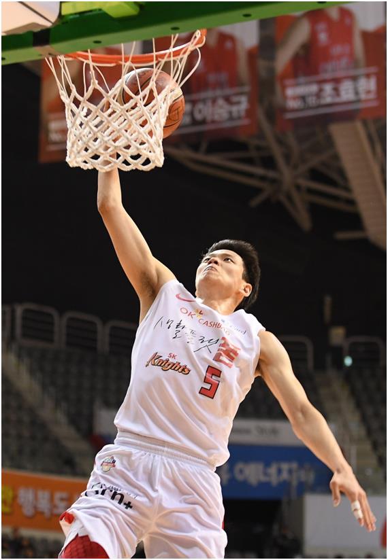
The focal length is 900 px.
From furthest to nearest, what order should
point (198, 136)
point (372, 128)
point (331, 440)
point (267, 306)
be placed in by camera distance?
point (267, 306)
point (372, 128)
point (198, 136)
point (331, 440)

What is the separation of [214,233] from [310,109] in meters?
7.16

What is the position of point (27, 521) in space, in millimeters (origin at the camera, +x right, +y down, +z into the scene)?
(-2570, 3737, 13891)

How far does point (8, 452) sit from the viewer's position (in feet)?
49.4

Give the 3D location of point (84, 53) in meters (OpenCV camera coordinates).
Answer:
(-0.51, -1.07, 4.23)

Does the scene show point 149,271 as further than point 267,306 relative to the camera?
No

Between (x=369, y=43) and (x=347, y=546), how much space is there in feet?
25.4

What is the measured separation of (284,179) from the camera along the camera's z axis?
790 inches

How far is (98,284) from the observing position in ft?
62.2

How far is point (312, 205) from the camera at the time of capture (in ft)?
72.3

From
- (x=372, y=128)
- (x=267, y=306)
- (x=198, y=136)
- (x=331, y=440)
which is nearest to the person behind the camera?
(x=331, y=440)

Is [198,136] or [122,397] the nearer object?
[198,136]

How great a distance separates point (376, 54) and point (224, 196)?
8.11m

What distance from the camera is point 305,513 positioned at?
1452cm

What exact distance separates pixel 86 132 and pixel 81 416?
523 inches

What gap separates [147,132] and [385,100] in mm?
9610

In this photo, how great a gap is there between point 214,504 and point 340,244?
714 inches

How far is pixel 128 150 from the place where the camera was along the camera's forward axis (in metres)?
3.84

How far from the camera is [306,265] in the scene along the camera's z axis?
68.6 feet

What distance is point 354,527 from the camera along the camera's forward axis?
47.4 ft

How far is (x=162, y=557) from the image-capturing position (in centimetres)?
351

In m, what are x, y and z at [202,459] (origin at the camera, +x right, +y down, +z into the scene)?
(0.03, 0.74, 3.69)

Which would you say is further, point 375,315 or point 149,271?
point 375,315
